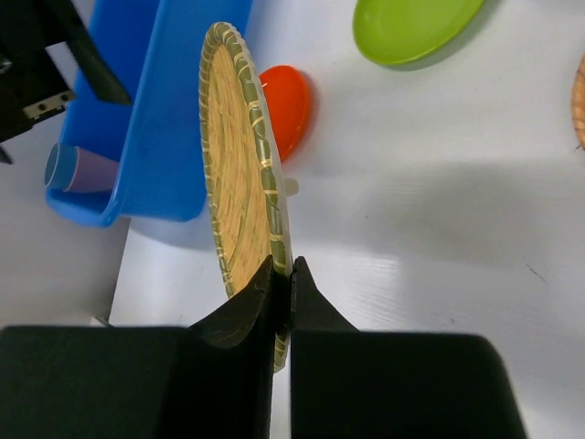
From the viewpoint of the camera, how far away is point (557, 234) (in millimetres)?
254

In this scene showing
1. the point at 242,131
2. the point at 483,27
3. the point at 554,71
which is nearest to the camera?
the point at 242,131

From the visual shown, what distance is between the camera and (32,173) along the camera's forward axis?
2.246 feet

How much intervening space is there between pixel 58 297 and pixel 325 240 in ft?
2.105

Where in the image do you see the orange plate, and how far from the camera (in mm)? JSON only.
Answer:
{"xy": [288, 105], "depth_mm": 472}

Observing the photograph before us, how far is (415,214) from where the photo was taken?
330mm

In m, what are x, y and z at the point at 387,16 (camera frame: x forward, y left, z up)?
(0.387, -0.094, 0.219)

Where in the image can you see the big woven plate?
[239, 165]

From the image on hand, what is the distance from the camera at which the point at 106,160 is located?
2.267 ft

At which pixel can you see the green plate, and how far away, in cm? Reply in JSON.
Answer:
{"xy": [416, 27], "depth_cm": 35.9}

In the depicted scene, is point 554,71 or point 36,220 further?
point 36,220

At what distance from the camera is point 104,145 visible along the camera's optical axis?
29.14 inches

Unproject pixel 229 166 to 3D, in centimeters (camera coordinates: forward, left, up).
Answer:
(22.8, 4.5, 3.2)

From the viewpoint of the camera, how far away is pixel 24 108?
0.963 feet

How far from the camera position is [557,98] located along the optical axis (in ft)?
0.884

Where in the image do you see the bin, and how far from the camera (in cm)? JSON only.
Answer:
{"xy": [164, 119], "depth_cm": 48.5}

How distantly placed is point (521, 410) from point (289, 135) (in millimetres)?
359

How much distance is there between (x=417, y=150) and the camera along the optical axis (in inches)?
13.42

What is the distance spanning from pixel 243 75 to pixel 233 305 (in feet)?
0.267

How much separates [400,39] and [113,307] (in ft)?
2.364

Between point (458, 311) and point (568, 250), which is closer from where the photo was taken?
point (568, 250)
